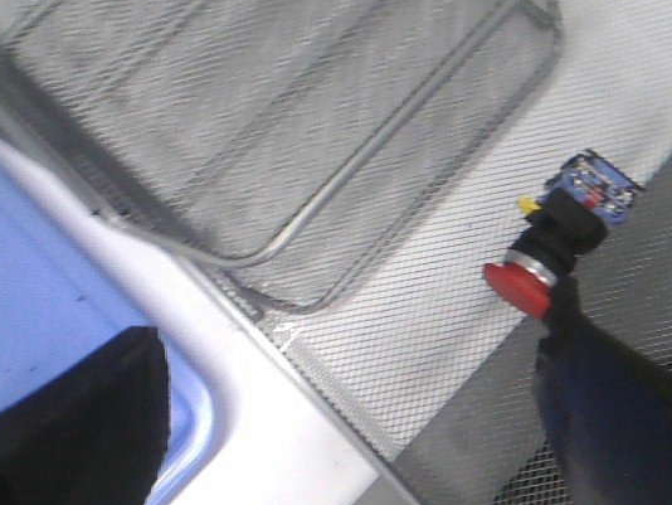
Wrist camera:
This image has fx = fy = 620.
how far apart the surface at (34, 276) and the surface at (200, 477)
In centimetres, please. 16.6 centimetres
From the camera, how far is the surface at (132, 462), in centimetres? 9.4 centimetres
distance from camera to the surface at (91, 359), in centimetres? 9.1 centimetres
